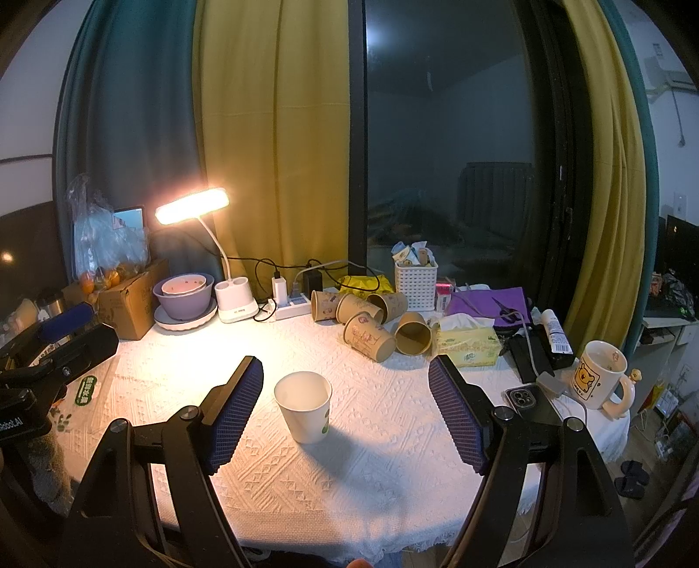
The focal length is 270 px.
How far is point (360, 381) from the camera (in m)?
0.43
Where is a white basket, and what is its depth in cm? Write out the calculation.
Location: (416, 282)
Edge pixels: (395, 287), (435, 288)
Size in pixels = sqrt((435 - 395)**2 + (288 - 287)**2) = 40 px
Actual size ~ 9.8 cm
Depth = focal length * actual size / size in pixels = 270 * 9.8 / 40 = 66.2 cm
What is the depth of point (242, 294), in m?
0.65
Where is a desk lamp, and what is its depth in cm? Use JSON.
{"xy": [236, 302], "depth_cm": 64.5}
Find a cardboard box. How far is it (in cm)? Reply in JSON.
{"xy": [127, 306], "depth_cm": 45.0}
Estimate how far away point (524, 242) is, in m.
1.00
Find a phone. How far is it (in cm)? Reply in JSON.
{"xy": [530, 403], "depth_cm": 31.7}
